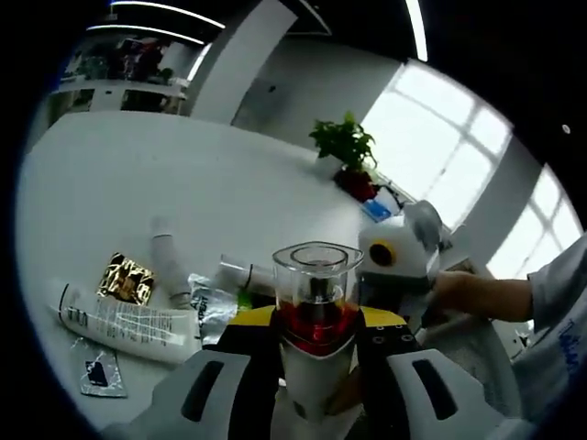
Prompt: Of the surface at (203,240) and the white bottle seen at (314,367), which one is farther from the camera? Use a full sentence.
Response: Between the white bottle seen at (314,367) and the surface at (203,240), the more distant from the lens is the surface at (203,240).

Prompt: What's the depth of the potted plant seen at (347,147) in this frame? Use a full sentence.
Response: Measured from the camera, the potted plant seen at (347,147) is 91.4 centimeters away.

Prompt: What is the range offset of the silver sachet seen at (213,302) behind the small pale bottle seen at (170,267)? Use a full sentence.
Response: The silver sachet seen at (213,302) is more remote from the camera than the small pale bottle seen at (170,267) by 2.6 centimeters.

Prompt: Which of the surface at (345,188) and the surface at (276,209) is the camera farther from? Use a full sentence.
Response: Of the surface at (345,188) and the surface at (276,209), the more distant from the viewpoint is the surface at (345,188).

Prompt: Can you tell how far the surface at (216,182) is from the camera? Use a full sentence.
Response: From where the picture was taken, the surface at (216,182) is about 39.2 centimeters away.

